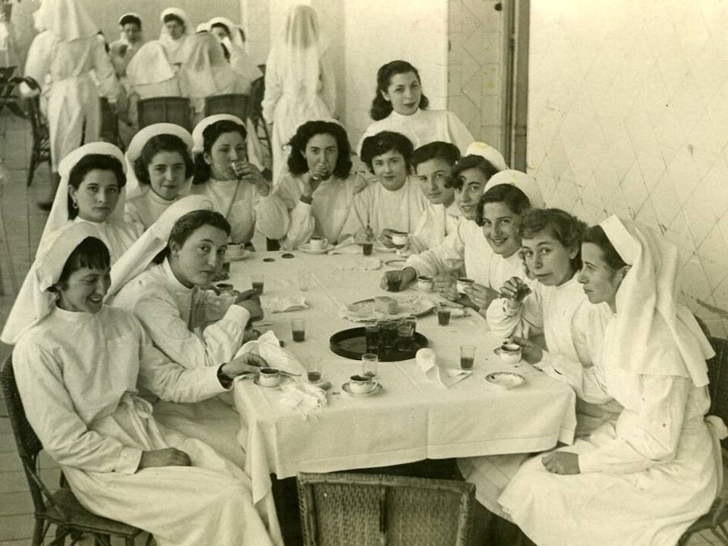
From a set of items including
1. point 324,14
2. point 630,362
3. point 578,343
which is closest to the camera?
point 630,362

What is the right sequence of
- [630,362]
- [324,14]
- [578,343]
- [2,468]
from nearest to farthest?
[630,362], [578,343], [2,468], [324,14]

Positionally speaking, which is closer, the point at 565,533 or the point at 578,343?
the point at 565,533

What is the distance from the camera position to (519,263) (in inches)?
174

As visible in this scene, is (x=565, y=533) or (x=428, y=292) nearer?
(x=565, y=533)

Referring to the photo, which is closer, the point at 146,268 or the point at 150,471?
the point at 150,471

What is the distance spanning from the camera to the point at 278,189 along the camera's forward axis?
610 cm

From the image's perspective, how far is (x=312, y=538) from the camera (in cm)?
259

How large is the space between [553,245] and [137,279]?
1698mm

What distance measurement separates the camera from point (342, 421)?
3049 millimetres

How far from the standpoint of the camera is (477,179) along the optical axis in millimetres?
4852

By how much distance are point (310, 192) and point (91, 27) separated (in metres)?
4.29

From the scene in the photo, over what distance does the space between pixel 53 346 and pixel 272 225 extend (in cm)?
284

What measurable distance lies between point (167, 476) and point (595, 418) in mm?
1579

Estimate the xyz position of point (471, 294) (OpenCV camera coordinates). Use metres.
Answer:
(0.50, 0.10, 4.28)

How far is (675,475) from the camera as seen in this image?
3031 millimetres

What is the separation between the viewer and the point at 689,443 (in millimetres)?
3092

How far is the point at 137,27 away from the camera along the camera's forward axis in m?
11.5

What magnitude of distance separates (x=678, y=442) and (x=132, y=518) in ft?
6.08

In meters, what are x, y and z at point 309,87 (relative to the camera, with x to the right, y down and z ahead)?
(-0.55, -1.85, 9.10)

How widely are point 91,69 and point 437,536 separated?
25.8 feet

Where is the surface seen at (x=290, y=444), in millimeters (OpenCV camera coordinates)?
(-242, 567, 3008)

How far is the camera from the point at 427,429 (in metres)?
3.11
